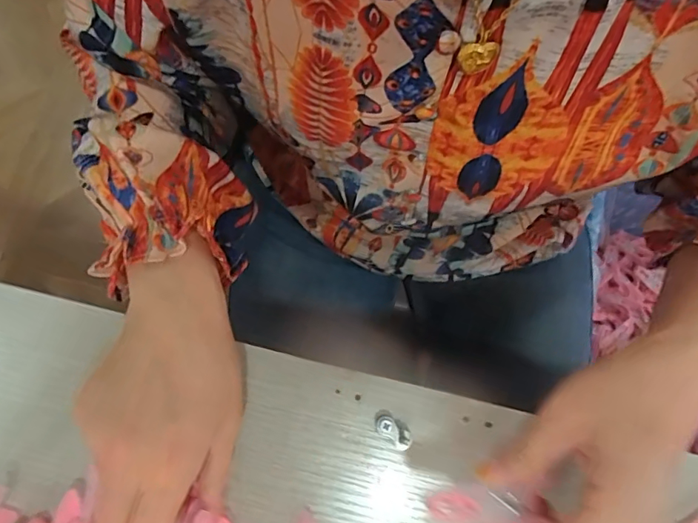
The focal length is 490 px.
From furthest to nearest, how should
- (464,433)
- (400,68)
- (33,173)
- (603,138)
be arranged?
(33,173) > (464,433) > (603,138) > (400,68)

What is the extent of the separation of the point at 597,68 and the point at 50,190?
126.1 centimetres

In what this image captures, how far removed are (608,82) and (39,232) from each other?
1.202m

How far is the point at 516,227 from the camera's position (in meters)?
0.396

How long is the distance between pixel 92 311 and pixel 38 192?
1.037 meters

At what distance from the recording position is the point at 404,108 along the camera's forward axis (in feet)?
0.847

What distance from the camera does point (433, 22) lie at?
0.224 m

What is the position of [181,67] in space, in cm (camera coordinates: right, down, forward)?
(-10.8, -12.5, 31.3)

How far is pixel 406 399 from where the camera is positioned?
30.9 cm

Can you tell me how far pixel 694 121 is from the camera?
0.254 m

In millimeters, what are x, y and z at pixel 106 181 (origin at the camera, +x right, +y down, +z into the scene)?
(-149, -50, 299)

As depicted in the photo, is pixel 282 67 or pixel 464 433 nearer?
pixel 282 67

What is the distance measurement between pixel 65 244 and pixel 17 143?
32.0 cm

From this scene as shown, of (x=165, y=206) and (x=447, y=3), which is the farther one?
(x=165, y=206)

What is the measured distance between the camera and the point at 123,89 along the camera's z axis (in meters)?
0.316

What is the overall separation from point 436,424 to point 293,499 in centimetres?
9.9

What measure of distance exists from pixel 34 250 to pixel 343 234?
3.103ft

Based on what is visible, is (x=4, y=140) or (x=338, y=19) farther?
(x=4, y=140)

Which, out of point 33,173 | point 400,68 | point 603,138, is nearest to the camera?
point 400,68

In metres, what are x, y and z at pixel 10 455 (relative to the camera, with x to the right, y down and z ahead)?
(-0.210, 0.120, 0.302)

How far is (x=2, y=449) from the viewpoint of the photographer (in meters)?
0.303

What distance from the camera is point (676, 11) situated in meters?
0.205

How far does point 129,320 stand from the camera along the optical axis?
0.264 meters
